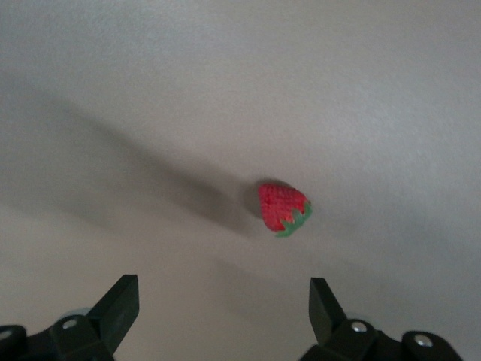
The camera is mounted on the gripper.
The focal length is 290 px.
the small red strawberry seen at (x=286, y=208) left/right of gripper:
right
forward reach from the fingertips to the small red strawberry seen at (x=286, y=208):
1.0in
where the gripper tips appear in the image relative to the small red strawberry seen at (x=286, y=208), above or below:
below
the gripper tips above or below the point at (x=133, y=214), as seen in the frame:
below
